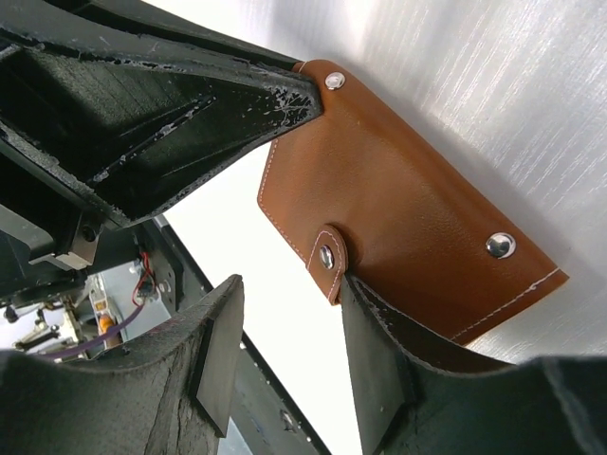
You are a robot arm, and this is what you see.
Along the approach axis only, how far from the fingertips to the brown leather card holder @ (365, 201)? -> around 0.9 centimeters
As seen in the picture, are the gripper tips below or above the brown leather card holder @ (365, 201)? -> below
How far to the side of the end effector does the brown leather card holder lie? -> right by 2.5 centimeters
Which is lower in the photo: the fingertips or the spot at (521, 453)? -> the spot at (521, 453)
